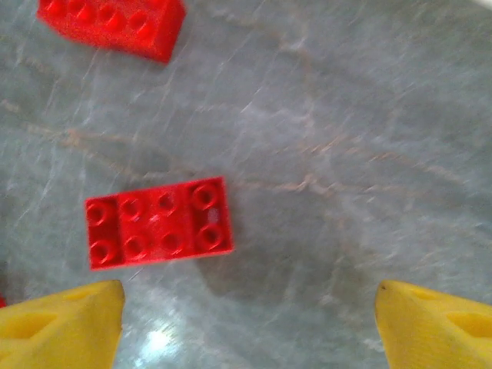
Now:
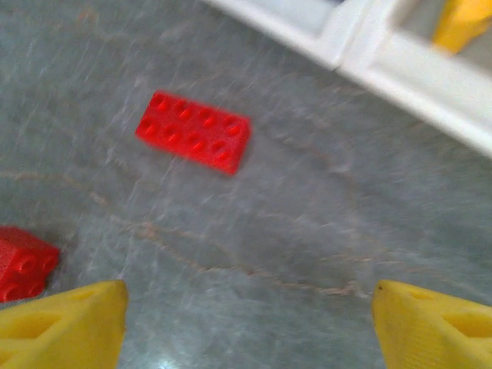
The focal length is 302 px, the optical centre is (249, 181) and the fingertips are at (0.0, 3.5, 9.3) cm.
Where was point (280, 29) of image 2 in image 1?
out of view
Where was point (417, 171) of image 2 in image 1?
[386, 41]
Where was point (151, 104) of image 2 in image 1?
out of view
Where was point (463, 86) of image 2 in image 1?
out of view
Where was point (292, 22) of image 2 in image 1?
out of view
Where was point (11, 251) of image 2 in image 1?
out of view
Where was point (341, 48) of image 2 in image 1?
out of view
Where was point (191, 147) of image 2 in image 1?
[106, 25]
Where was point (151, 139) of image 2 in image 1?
[57, 21]
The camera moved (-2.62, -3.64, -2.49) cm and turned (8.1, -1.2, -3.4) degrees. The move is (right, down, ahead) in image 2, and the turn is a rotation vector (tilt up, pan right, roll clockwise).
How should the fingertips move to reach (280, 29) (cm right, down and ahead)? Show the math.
Match in image 1: out of view, so can't triangulate
Estimated depth ≈ 17.1 cm
Right of the camera = (x - centre x) · depth / focal length = (280 - 249) · 17.1 / 302 = 1.8 cm
Down from the camera = (y - centre y) · depth / focal length = (29 - 181) · 17.1 / 302 = -8.6 cm
Offset = (right, down, depth) - fingertips = (1.8, -8.6, 17.1) - (0.0, 3.5, 9.3) = (1.8, -12.1, 7.8) cm
Would the fingertips close on that exact spot? no
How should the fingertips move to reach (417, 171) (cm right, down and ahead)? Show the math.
Match in image 1: (386, 41)
Lens distortion: small
Corrected for the turn = (386, 41) rotated by (-8.1, 1.2, 3.4) degrees = (393, 97)
Disparity in y = 97 - 171 = -74 px
Pixels from centre = 97 - 181 = -84 px
Depth = (focal length · move down - pixels from centre · move ahead) / disparity = (302 · (-3.64) - (-84) · (-2.49)) / (-74) = (-1099.28 - 209.16) / (-74) = -1308.44 / (-74) = 17.7 cm
Right of the camera ≈ 10.0 cm
Down from the camera ≈ -0.6 cm
Offset = (right, down, depth) - fingertips = (10.0, -0.6, 17.7) - (0.0, 3.5, 9.3) = (10.0, -4.1, 8.4) cm
Would the fingertips close on that exact spot? no
